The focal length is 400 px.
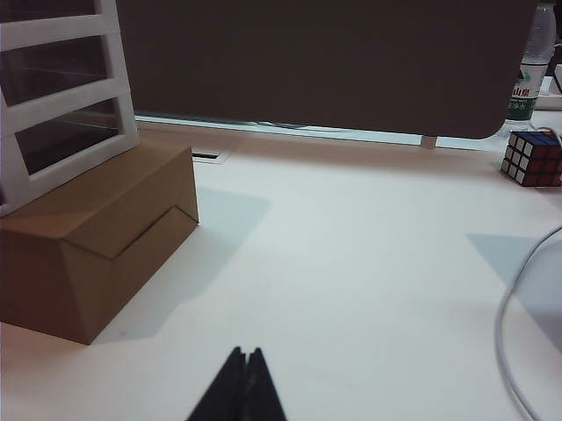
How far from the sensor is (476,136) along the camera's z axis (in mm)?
604

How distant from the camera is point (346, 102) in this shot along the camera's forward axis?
2.046 ft

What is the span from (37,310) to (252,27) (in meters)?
0.489

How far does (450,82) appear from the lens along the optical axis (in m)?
0.572

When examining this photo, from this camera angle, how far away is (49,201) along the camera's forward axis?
282mm

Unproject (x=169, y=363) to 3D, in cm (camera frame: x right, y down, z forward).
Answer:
(-8.1, 10.7, 27.7)

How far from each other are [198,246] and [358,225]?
6.85 inches

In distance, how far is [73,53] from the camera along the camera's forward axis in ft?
1.018

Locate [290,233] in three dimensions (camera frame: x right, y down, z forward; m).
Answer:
(0.004, 0.026, 0.423)

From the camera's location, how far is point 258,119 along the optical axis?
67.8 cm

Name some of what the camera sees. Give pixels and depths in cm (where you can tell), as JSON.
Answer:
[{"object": "white cable", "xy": [499, 331]}, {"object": "box", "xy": [97, 241], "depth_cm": 27.4}]

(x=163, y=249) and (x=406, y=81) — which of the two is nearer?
(x=163, y=249)

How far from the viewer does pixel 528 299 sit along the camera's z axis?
1.132 ft

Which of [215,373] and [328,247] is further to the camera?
[328,247]

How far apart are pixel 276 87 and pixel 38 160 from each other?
41.6 cm

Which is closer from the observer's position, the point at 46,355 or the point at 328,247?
the point at 46,355

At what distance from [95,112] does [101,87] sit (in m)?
0.026

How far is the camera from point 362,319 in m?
0.319
